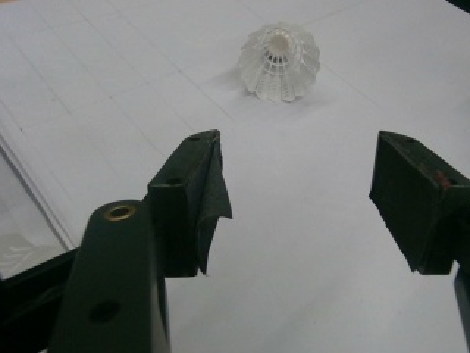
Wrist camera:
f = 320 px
I'm curious how wide the white plastic shuttlecock near x=278, y=61 is. approximately 0.061 m
